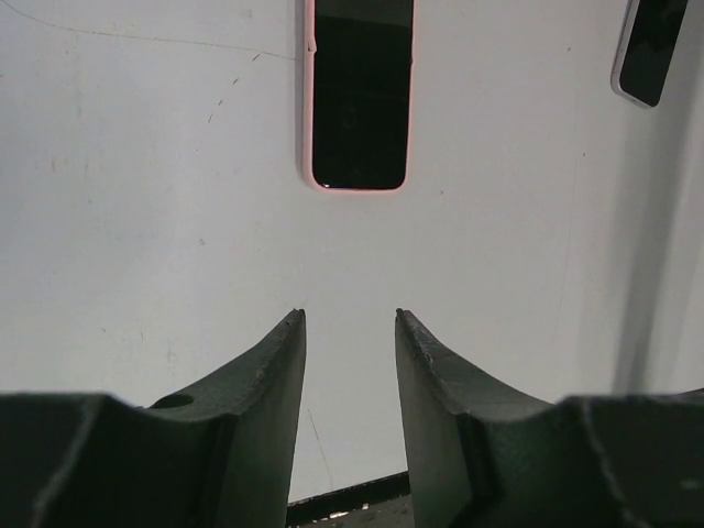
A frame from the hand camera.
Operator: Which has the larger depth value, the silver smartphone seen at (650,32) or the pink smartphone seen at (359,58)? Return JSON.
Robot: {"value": "silver smartphone"}
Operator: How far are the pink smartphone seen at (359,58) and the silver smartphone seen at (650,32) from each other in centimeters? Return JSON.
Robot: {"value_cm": 31.5}
